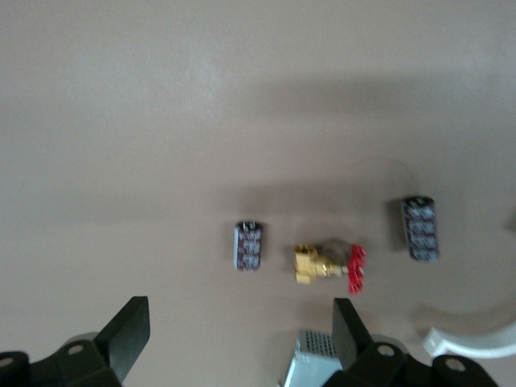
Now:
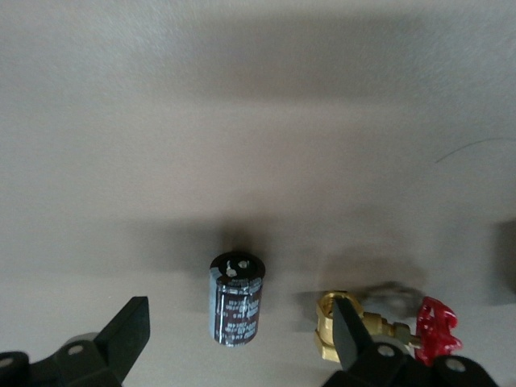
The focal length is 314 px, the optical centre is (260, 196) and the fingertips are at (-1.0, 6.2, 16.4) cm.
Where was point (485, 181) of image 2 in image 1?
[376, 179]
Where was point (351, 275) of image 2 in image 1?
[312, 233]
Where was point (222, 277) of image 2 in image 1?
[241, 230]
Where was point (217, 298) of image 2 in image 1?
[238, 241]
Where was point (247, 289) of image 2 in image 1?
[254, 236]
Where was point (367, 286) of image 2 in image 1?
[321, 240]
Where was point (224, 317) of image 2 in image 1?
[242, 252]
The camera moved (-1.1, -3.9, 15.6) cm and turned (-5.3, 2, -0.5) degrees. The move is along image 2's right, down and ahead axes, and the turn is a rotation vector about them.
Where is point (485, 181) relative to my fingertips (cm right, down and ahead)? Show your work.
In image 1: (376, 179)
Lens distortion: small
With the camera's turn undone = (376, 179) rotated by (5.3, -2, 0.5) degrees = (365, 151)
Parallax in x = 365 - 485 = -120 px
Pixels from centre = 365 - 260 = 105 px
Depth = (focal length × move right - pixels from centre × move ahead) / parallax = (314 × (-1.1) - 105 × 15.6) / (-120) = (-345.4 - 1638) / (-120) = -1983.4 / (-120) = 16.5 cm
Right of the camera ≈ 12.0 cm
Down from the camera ≈ -0.8 cm
From the fingertips = (right, down, depth) - fingertips = (12.0, -0.8, 16.5) - (-1.0, 6.2, 16.4) = (13.0, -7.0, 0.1) cm
Between the fingers? no
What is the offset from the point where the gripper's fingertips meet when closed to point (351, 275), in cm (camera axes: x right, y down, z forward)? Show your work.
In image 1: (312, 233)
Lens distortion: small
With the camera's turn undone = (312, 233) rotated by (5.3, -2, 0.5) degrees = (300, 204)
Parallax in y = 204 - 275 = -71 px
Pixels from centre = 204 - 196 = 8 px
Depth = (focal length × move down - pixels from centre × move ahead) / parallax = (314 × (-3.9) - 8 × 15.6) / (-71) = (-1224.6 - 124.8) / (-71) = -1349.4 / (-71) = 19.0 cm
Right of the camera = (x - centre x) × depth / focal length = (351 - 260) × 19.0 / 314 = 5.5 cm
Down from the camera = (y - centre y) × depth / focal length = (275 - 196) × 19.0 / 314 = 4.8 cm
From the fingertips = (right, down, depth) - fingertips = (5.5, 4.8, 19.0) - (-1.0, 6.2, 16.4) = (6.5, -1.4, 2.6) cm
Between the fingers? no
